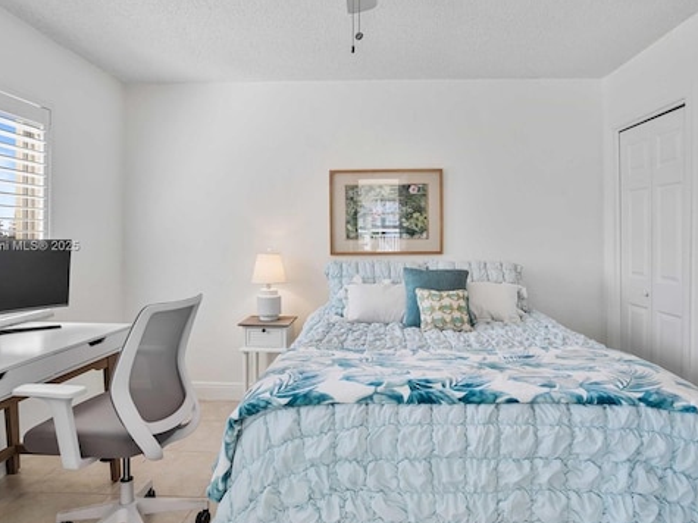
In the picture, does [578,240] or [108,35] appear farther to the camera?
[578,240]

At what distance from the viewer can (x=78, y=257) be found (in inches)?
126

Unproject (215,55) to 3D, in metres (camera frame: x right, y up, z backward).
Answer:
(-0.94, 1.47, -3.05)

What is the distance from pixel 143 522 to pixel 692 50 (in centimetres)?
382

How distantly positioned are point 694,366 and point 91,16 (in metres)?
4.13

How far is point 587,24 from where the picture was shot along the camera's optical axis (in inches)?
101

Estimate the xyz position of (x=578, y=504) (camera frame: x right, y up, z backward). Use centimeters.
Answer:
(75, -79, -142)

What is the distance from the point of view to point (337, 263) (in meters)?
3.46

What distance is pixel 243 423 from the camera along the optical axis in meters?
1.53

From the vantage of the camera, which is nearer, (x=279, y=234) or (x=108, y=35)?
(x=108, y=35)

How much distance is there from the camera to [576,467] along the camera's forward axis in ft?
4.68

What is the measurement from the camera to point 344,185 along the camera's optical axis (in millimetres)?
3598

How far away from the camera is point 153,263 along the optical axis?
3.71 meters

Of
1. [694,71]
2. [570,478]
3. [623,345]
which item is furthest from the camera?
[623,345]

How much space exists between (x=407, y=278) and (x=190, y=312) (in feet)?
5.08

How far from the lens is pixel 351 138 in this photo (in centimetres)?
358

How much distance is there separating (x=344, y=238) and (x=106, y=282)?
1.92 m

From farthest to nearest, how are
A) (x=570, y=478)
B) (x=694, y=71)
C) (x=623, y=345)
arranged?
(x=623, y=345), (x=694, y=71), (x=570, y=478)

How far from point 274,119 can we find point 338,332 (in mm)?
2020

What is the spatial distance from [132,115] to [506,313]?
3.39 metres

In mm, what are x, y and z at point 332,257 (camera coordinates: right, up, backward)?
(-130, 37, -3632)

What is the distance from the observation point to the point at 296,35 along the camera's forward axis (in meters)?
2.74
